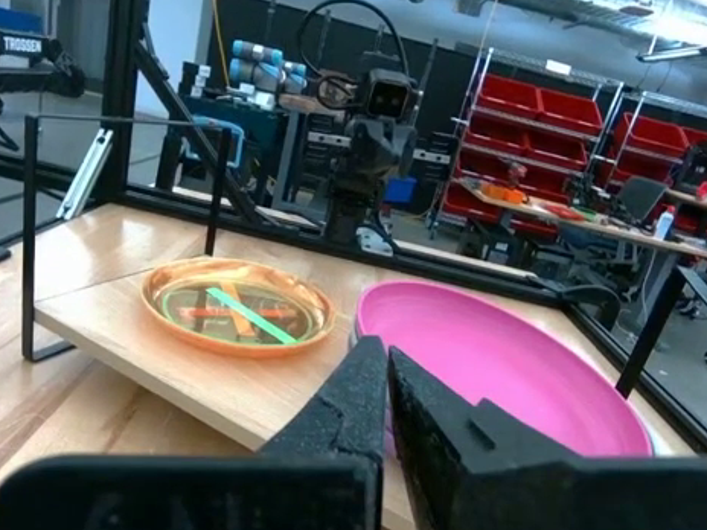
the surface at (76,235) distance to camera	58.2 cm
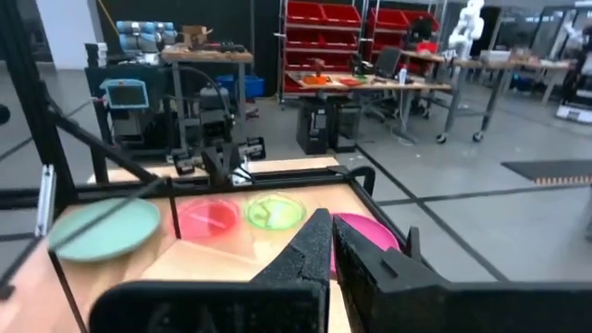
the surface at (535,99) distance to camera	548.1 cm
